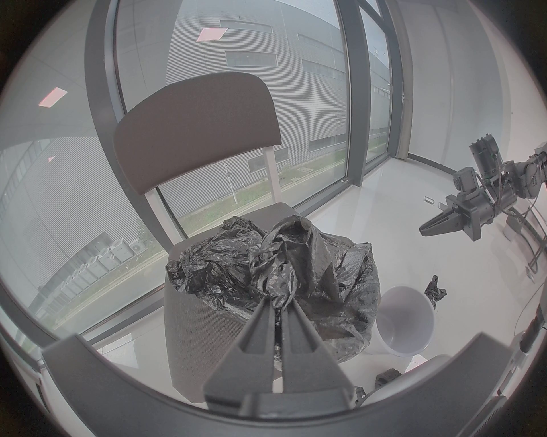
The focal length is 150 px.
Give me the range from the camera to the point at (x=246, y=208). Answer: I'd say 0.780 m.
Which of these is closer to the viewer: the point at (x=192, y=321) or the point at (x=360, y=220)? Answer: The point at (x=192, y=321) is closer.
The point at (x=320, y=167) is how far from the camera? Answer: The camera is 1.040 m from the point at (x=320, y=167).
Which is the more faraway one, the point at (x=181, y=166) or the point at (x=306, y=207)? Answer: The point at (x=306, y=207) is further away.
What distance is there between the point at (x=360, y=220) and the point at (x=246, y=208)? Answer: approx 0.761 m
